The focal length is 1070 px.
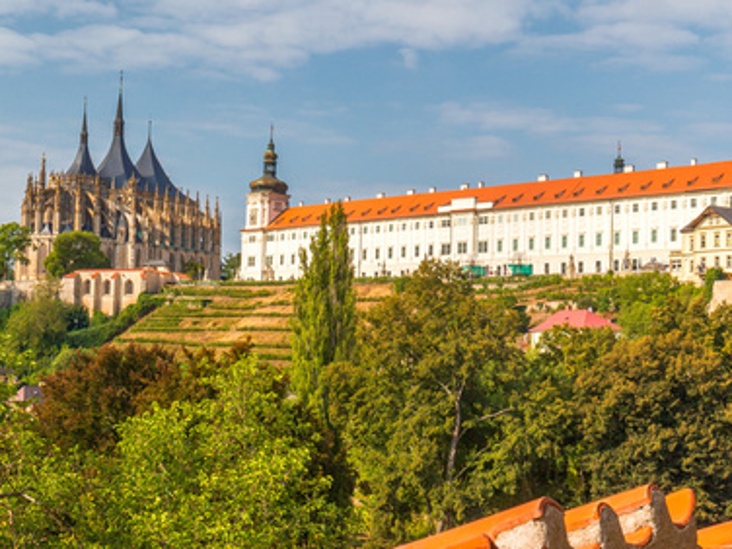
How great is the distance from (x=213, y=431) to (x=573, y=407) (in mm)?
15758

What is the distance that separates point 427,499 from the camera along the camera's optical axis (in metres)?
34.8

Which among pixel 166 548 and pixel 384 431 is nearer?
pixel 166 548

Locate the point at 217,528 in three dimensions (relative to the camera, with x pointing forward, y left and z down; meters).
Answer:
(19.62, 2.64, 4.56)

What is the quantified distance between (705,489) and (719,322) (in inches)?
348

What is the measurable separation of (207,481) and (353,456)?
15.1 m

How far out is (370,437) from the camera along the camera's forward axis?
3684cm

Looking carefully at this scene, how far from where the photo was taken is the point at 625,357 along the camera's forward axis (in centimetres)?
3603

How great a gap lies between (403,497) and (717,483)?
10092mm

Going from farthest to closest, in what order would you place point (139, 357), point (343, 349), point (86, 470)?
point (343, 349) → point (139, 357) → point (86, 470)

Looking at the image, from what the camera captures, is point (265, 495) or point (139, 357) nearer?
point (265, 495)

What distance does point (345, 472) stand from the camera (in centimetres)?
3116

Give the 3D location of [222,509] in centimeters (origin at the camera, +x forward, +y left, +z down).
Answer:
(2122, 275, 456)

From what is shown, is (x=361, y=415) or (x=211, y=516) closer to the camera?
(x=211, y=516)

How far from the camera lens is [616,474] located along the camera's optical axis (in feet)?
111

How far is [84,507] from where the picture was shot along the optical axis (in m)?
20.5

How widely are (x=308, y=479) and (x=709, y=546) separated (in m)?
22.7

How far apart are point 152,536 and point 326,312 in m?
21.3

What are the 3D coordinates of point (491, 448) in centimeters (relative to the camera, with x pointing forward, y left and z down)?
(3545, -420, 582)

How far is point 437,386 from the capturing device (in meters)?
36.7

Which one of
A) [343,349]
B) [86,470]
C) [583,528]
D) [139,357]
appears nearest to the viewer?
[583,528]

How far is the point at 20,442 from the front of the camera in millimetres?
19660

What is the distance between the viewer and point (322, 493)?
2711cm
